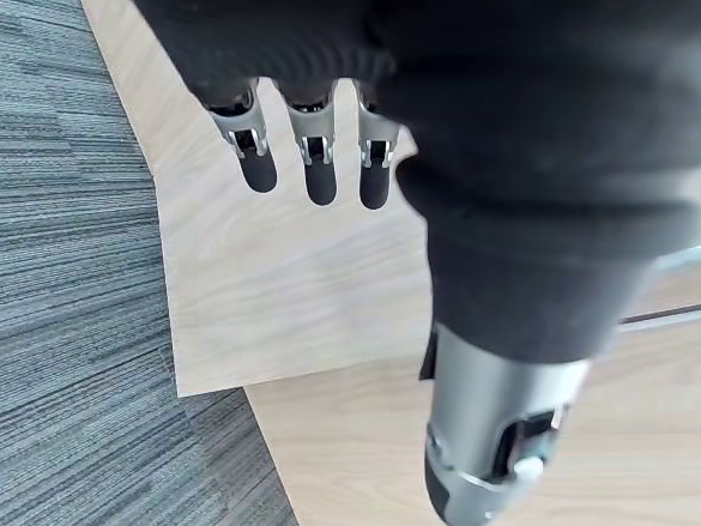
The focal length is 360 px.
The point at column 267, row 485 or the point at column 239, row 79, which one's closer? -> The point at column 239, row 79.
The point at column 46, row 428 and the point at column 101, row 292: which of them is farther from the lens? -> The point at column 101, row 292.
how far away is the point at column 562, row 483 from the camera in this shot -> 41.2 centimeters.
The point at column 408, row 451 is it farther from camera than the point at column 380, row 85? -> Yes.
